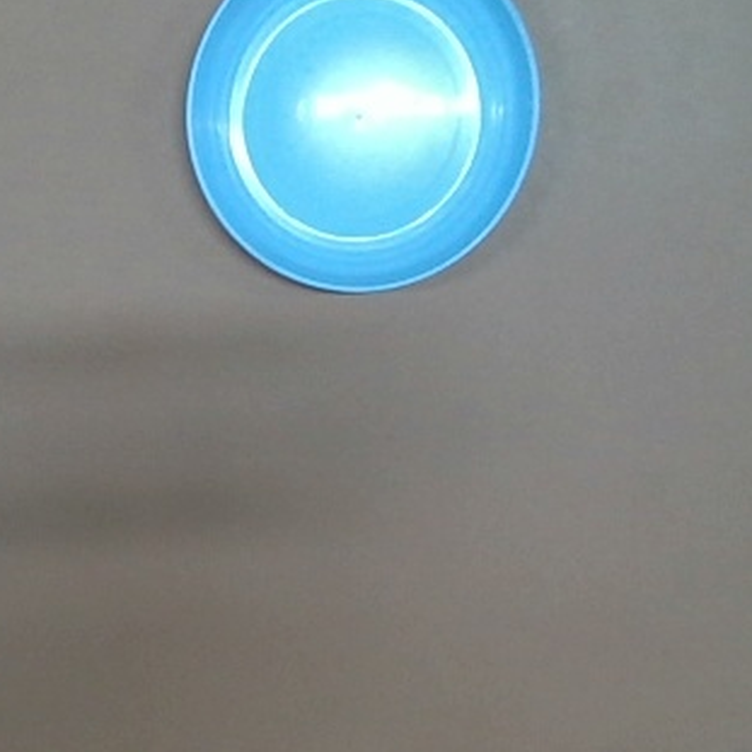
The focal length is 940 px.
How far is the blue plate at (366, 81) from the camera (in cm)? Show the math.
True span ≈ 19.7 cm
Edge pixels: (187, 108), (538, 108)
Span in the image = 538 - 187 = 351 px
Distance = focal length × true span / span in the image = 940 × 19.7 / 351 = 52.8 cm
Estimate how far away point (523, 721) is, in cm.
64.4
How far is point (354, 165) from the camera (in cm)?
55.1
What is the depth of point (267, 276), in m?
0.57
